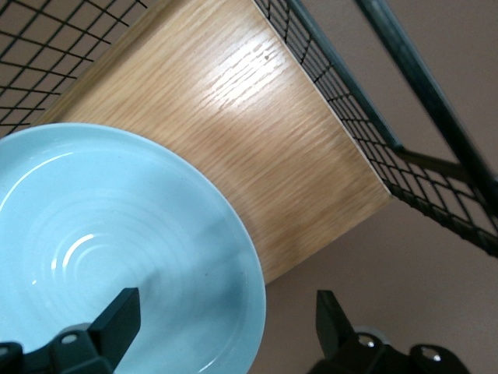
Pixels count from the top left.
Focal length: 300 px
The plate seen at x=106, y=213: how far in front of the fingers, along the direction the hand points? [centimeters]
The plate seen at x=106, y=213 is 1.0 centimeters ahead.

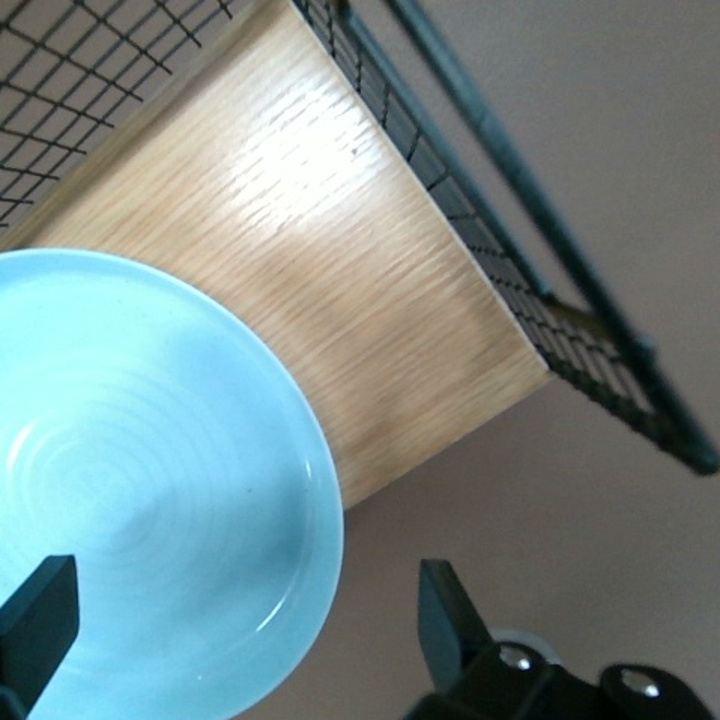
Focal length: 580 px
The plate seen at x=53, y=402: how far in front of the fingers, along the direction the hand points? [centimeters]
The plate seen at x=53, y=402 is 5.2 centimeters ahead.

